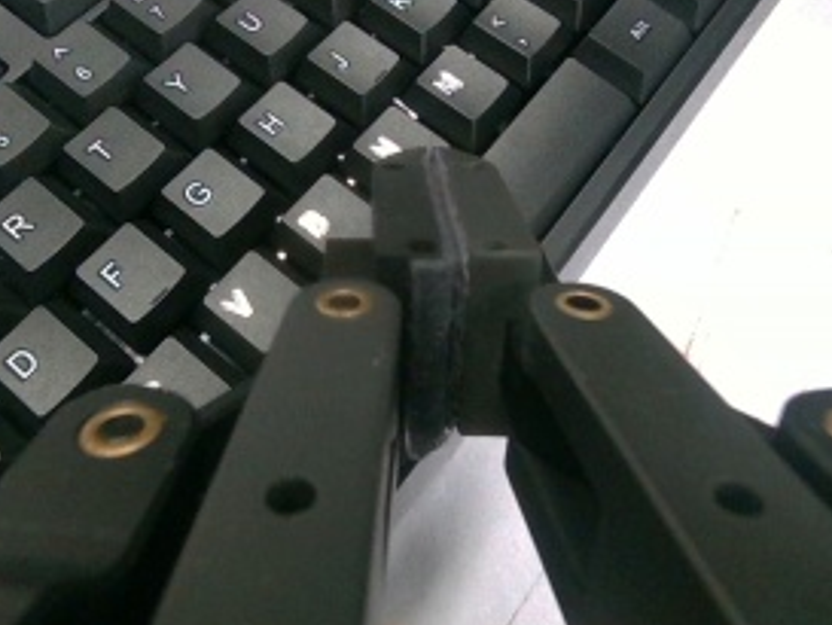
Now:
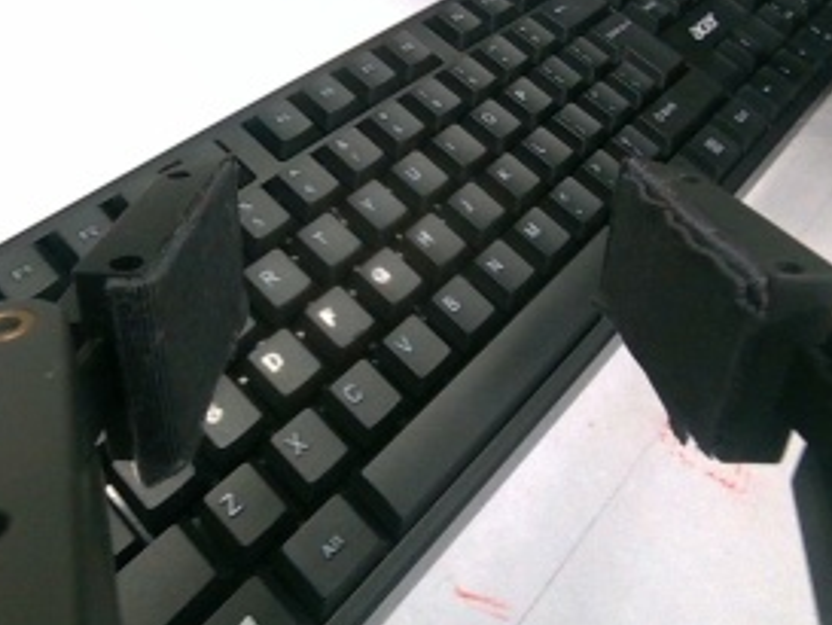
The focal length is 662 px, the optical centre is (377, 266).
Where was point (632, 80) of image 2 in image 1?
out of view
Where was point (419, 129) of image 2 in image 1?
out of view
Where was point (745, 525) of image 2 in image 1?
hidden
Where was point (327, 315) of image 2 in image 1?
[111, 274]
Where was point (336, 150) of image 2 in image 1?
[129, 7]
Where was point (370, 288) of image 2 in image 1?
[181, 218]
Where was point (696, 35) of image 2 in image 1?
out of view
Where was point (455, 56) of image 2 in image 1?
out of view
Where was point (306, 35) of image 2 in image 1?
out of view
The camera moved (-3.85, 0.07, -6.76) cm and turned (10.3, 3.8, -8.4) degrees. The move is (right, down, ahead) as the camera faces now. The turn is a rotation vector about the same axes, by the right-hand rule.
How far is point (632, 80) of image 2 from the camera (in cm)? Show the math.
Same point in image 1: out of view, so can't triangulate
Depth by eye ≈ 24.5 cm
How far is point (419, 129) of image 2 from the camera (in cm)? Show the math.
Same point in image 1: out of view, so can't triangulate
Depth by eye ≈ 21.2 cm
